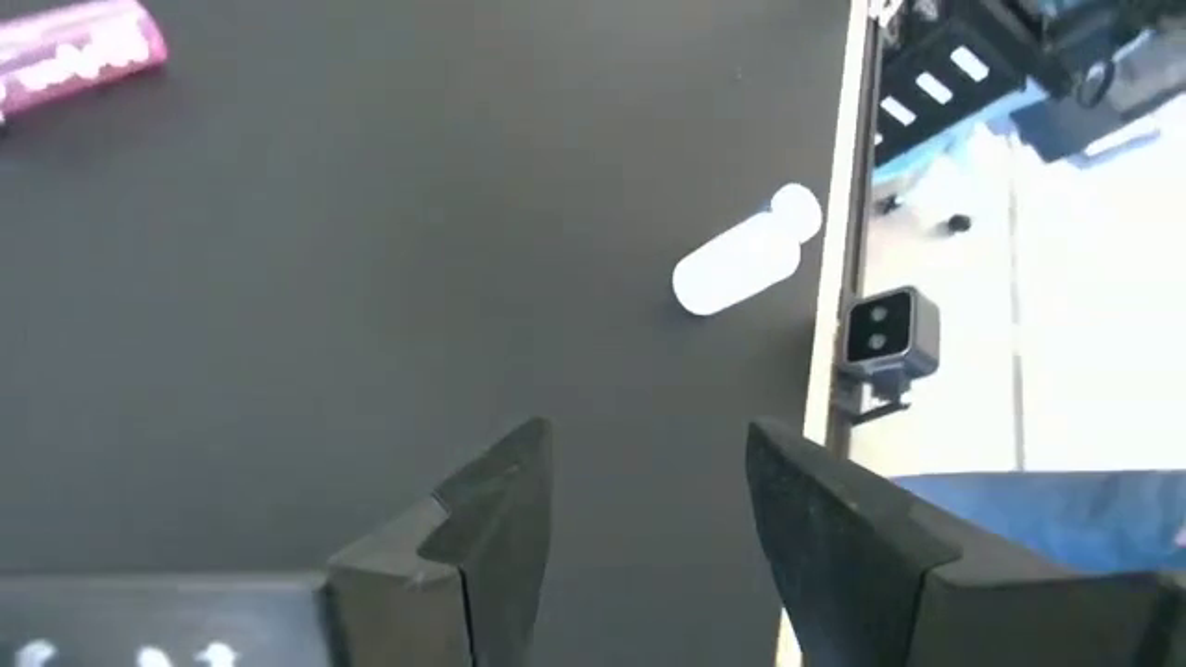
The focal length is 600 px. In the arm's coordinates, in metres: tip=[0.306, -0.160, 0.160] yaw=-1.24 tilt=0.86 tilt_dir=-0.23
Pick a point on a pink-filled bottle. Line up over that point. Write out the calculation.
Pink-filled bottle: at (76, 47)
Spot straight below the gripper: (419, 503)
Gap right in the picture ≈ -0.135 m
Gap up in the picture ≈ 0.142 m
Picture right, in the arm's axes = (cos(yaw), sin(yaw)) = (cos(-1.24), sin(-1.24)) = (0.325, -0.946)
Picture up, in the arm's axes = (-sin(yaw), cos(yaw)) = (0.946, 0.325)
Move = gap right * picture right + gap up * picture up = -0.135 * (0.325, -0.946) + 0.142 * (0.946, 0.325) = (0.090, 0.174) m
New position = tip + move = (0.306, -0.160) + (0.090, 0.174) = (0.396, 0.014) m
Length of the move = sqrt(0.090^2 + 0.174^2) = 0.196 m
Already lined up (within 0.02 m)? 0.196 >= 0.02, so no
